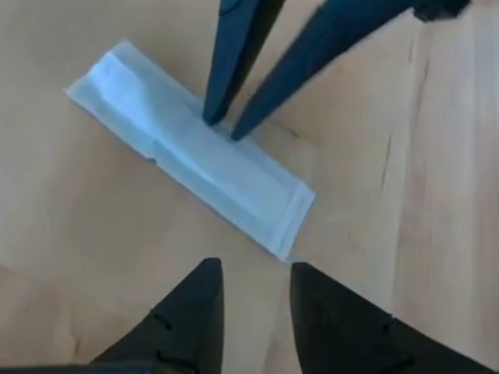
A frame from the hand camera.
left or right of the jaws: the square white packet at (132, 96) Left
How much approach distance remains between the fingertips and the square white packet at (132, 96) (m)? 0.053 m
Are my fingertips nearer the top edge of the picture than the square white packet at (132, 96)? No
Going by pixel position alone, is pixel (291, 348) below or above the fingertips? Below
